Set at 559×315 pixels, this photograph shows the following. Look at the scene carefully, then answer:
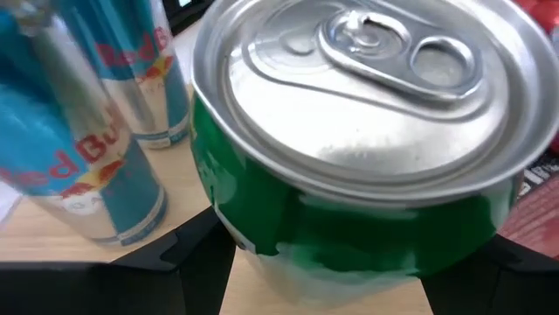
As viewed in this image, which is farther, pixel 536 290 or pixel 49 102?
pixel 49 102

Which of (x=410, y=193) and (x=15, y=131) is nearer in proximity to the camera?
(x=410, y=193)

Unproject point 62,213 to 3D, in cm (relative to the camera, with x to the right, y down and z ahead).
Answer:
(-10.2, 2.5, 13.0)

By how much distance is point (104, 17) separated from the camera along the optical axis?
137mm

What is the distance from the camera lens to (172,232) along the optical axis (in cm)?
7.5

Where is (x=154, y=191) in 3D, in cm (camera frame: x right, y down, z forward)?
(-7.4, 1.8, 16.4)

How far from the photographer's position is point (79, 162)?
110 mm

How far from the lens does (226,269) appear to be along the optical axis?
8.9cm

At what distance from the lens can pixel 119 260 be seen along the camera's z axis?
0.060m

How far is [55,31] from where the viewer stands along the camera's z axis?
0.294 feet

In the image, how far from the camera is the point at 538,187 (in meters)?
0.092

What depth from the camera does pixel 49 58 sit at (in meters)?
0.088

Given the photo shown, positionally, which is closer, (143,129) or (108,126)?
(108,126)

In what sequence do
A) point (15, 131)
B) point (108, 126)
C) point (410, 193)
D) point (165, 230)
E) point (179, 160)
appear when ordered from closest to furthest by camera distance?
point (410, 193) < point (15, 131) < point (108, 126) < point (165, 230) < point (179, 160)

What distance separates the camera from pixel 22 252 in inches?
6.42

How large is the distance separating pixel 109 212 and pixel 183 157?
7.7 centimetres

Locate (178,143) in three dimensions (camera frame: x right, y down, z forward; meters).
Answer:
(-0.078, -0.013, 0.213)

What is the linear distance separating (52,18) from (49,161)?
49 millimetres

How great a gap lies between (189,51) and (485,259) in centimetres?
39.4

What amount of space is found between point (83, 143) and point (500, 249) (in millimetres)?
136

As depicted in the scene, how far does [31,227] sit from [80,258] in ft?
0.140

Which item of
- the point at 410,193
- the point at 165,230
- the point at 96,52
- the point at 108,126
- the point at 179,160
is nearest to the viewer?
the point at 410,193

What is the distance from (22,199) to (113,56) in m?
0.120
